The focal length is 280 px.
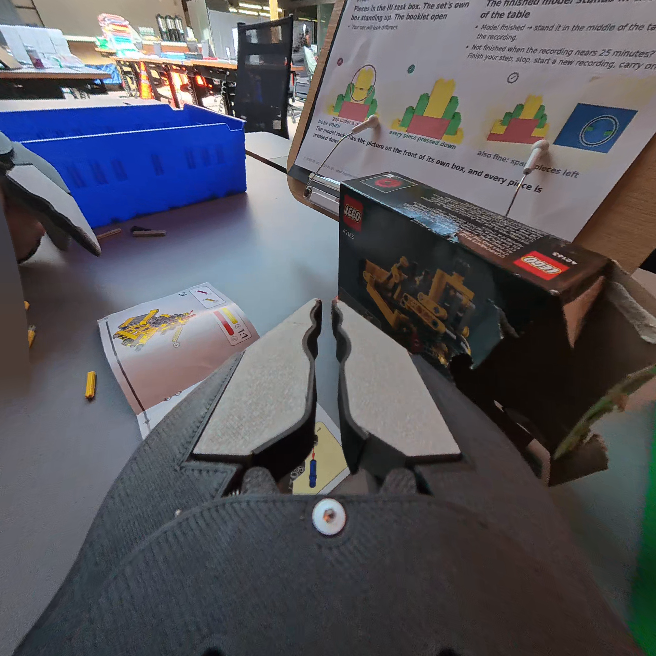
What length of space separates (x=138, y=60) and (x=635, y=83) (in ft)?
20.078

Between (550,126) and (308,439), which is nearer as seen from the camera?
(308,439)

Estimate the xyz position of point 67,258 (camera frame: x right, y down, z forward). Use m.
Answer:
(-0.302, -0.081, 0.319)

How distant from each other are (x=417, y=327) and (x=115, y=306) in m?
0.277

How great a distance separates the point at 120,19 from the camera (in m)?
4.336

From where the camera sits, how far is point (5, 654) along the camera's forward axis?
11.3 cm

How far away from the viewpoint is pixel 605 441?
18.9cm

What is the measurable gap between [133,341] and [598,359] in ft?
0.904

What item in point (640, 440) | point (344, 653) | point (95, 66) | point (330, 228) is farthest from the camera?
point (95, 66)

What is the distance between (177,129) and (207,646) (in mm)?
485

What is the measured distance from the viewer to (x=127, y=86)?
468.5 cm

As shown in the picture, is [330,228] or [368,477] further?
[330,228]

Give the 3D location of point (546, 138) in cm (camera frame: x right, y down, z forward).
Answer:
(14.9, -12.9, 18.8)

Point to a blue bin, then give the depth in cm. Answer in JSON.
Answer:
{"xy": [135, 156], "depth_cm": 35.3}

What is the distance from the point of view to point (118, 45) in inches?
171.53

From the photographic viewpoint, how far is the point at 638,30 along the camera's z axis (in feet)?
0.520

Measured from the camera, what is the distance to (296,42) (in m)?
4.319

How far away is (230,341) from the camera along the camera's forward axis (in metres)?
0.224
